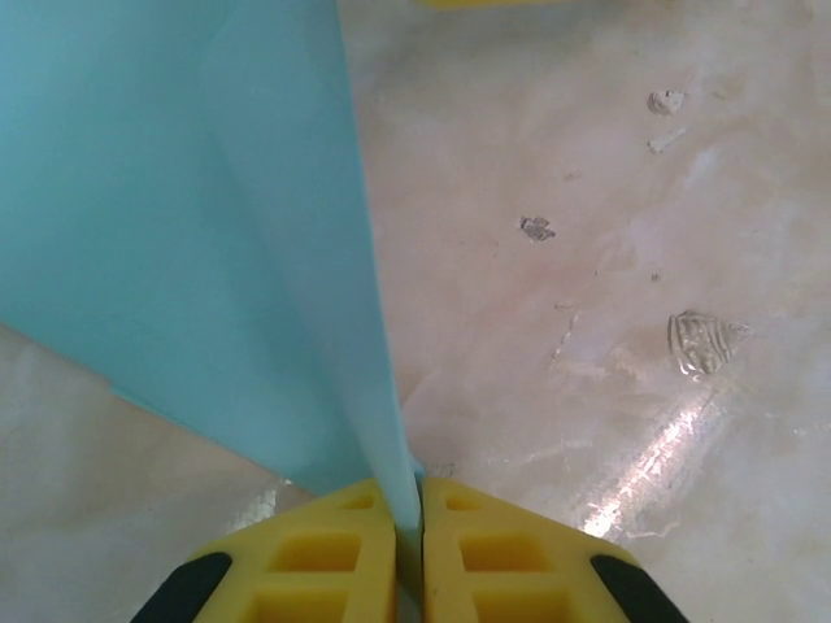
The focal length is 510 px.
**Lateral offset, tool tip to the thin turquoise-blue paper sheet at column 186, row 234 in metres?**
left by 0.047 m

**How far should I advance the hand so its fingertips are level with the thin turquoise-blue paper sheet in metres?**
0.032 m

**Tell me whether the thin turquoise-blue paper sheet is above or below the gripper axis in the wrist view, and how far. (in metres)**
up by 0.041 m

